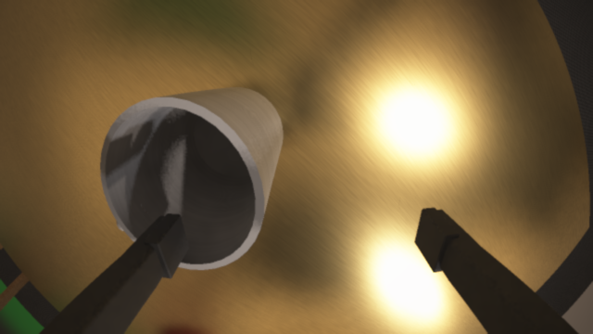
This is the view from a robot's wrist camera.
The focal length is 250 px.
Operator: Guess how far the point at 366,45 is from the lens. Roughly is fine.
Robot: 155 millimetres.
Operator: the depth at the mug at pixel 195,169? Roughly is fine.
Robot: 162 millimetres.
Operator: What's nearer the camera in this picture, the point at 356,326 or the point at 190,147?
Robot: The point at 190,147.
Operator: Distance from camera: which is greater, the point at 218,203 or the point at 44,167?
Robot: The point at 44,167.
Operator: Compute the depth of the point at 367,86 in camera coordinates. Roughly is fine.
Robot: 165 millimetres.
